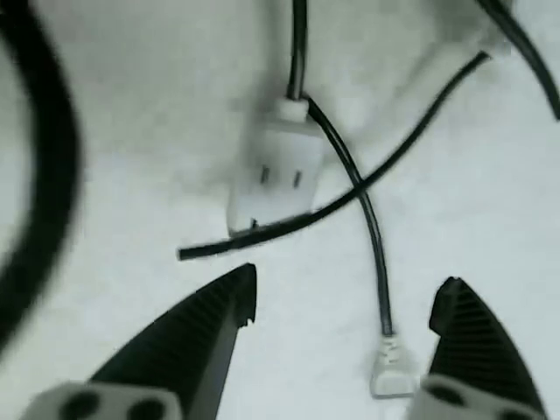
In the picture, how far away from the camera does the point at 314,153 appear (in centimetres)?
15.6

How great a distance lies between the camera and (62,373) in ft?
0.755

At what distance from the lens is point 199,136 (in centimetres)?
16.1

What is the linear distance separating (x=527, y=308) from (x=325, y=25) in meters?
0.169

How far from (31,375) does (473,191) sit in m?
0.257

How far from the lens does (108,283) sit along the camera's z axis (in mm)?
199

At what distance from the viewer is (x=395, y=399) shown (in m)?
0.236

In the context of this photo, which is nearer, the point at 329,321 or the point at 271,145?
the point at 271,145

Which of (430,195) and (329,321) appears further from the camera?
(329,321)

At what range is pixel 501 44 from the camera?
14.1 cm

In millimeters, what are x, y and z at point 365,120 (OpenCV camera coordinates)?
(35, -33, 156)

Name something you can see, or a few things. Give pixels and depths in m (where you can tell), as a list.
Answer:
- small white fitting (392, 367): 0.209 m
- outlet socket (277, 175)
- loose black lead (411, 139): 0.152 m

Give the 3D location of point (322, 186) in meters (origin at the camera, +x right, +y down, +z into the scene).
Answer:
(0.020, -0.008, 0.171)

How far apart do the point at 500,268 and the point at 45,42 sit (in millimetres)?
215

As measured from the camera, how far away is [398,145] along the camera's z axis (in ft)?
0.507

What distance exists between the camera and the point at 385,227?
18.0 cm

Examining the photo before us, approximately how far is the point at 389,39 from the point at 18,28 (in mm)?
133

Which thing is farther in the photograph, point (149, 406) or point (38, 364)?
point (38, 364)
